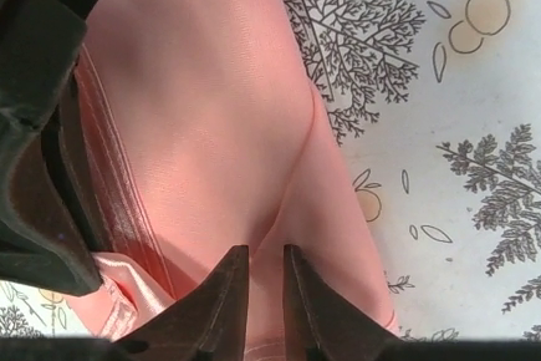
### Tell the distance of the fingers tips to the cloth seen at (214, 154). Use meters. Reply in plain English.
Distance from the fingertips to the cloth seen at (214, 154): 0.035 m.

